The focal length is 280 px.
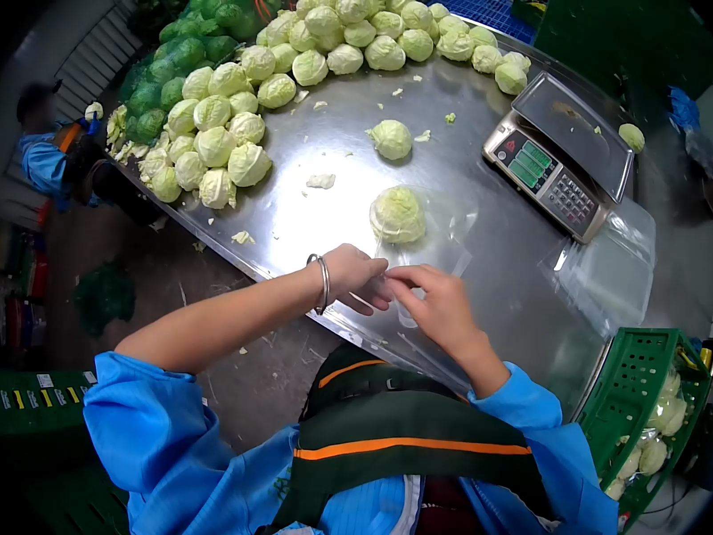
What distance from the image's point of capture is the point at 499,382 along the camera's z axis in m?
0.27

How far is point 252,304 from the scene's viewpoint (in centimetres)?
22.3

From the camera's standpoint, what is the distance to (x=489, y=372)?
10.38 inches

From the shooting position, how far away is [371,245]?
0.57 metres

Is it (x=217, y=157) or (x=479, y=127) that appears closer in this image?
(x=217, y=157)

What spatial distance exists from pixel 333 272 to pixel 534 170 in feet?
1.75

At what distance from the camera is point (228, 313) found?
0.21 meters

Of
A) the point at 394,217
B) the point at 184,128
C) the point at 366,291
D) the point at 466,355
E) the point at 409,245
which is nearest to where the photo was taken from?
the point at 466,355

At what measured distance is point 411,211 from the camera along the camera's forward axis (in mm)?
480

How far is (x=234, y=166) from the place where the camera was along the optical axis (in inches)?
21.87

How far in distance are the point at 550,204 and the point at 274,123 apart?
74.2 centimetres

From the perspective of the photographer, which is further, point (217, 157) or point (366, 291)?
point (217, 157)

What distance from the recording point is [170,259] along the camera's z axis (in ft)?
5.27

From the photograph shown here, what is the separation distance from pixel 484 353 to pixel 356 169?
0.49m

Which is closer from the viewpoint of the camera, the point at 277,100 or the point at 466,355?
the point at 466,355

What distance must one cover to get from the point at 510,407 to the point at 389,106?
0.71 metres

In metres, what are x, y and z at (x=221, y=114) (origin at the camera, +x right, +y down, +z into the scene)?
(-0.339, -0.377, 0.543)

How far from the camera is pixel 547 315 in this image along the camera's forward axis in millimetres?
500

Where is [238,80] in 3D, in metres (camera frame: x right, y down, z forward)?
(-0.322, -0.496, 0.559)

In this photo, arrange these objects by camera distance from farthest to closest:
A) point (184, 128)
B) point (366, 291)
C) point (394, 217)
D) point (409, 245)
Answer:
1. point (184, 128)
2. point (409, 245)
3. point (394, 217)
4. point (366, 291)

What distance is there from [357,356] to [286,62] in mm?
797

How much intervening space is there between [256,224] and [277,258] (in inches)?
4.11

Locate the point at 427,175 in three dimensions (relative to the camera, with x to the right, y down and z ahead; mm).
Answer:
(161, -210, 590)
